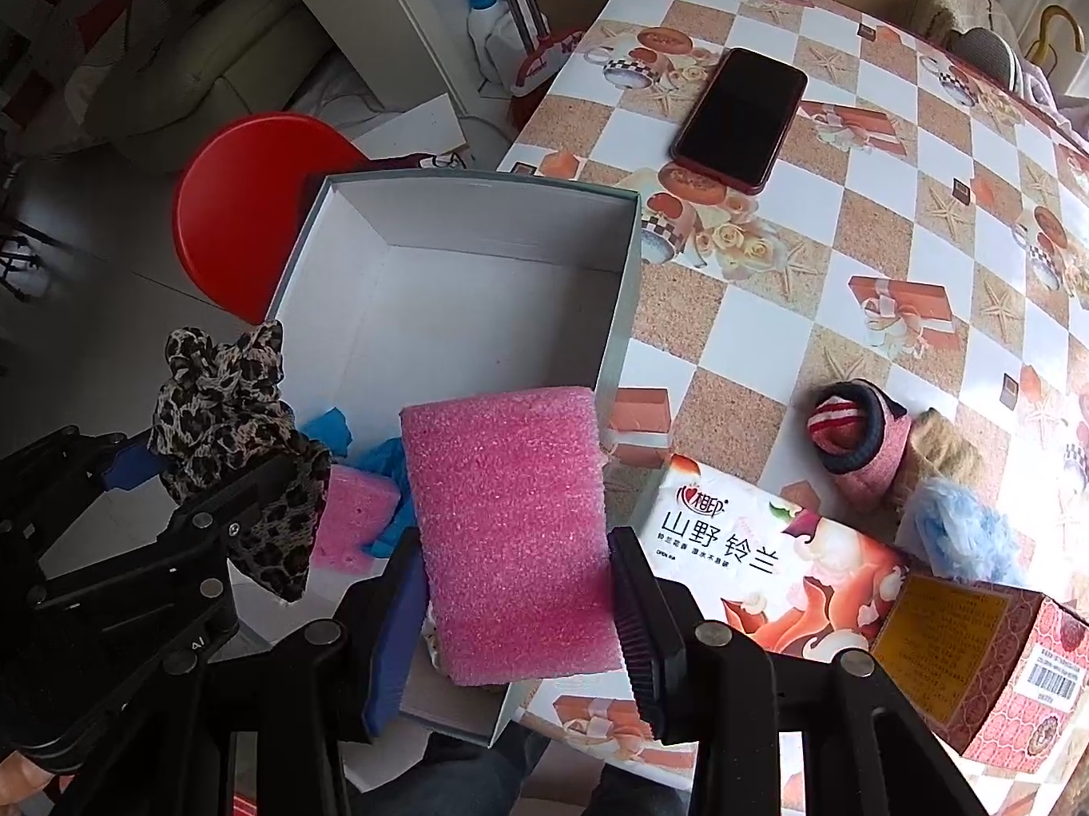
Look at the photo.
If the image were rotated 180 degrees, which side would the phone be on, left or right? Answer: left
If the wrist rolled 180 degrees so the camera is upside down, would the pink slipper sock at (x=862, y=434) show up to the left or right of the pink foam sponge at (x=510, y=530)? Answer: left
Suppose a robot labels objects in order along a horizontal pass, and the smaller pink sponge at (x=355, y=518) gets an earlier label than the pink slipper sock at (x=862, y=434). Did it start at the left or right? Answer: left
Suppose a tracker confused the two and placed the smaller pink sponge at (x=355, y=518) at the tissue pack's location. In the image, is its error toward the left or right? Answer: right
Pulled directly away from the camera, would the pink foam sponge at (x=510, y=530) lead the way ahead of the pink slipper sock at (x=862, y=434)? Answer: no
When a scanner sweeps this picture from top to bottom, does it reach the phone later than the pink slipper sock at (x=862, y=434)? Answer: no
